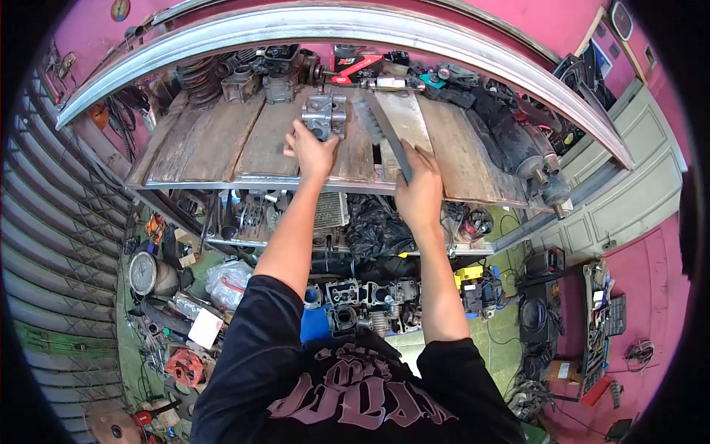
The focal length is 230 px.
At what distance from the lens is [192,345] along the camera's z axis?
0.854 meters

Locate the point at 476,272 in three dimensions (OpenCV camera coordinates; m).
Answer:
(0.613, 0.236, 0.955)

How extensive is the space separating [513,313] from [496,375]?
1.766ft

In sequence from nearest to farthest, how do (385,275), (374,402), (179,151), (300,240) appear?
1. (374,402)
2. (300,240)
3. (179,151)
4. (385,275)

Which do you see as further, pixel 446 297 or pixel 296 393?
pixel 446 297

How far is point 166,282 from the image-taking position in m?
1.229

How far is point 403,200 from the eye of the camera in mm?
350

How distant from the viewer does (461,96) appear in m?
0.650

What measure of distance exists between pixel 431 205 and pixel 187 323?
1.299m

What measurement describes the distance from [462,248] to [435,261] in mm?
883

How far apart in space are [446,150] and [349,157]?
0.930 ft

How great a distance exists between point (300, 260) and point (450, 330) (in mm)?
282

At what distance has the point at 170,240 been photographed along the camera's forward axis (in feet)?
4.746

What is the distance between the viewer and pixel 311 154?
17.54 inches

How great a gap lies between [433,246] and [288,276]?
229 mm

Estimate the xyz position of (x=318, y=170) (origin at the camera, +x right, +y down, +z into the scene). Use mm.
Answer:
(-60, -105, 446)

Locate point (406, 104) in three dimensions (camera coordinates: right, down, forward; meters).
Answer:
(0.185, -0.383, 0.652)

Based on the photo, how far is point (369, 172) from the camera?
0.534 m

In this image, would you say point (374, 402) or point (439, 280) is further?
point (439, 280)

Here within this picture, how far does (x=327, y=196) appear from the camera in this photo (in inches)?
33.32

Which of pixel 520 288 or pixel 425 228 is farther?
pixel 520 288

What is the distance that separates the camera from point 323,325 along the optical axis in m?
0.883

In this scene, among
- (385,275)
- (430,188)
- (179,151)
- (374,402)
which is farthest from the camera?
(385,275)
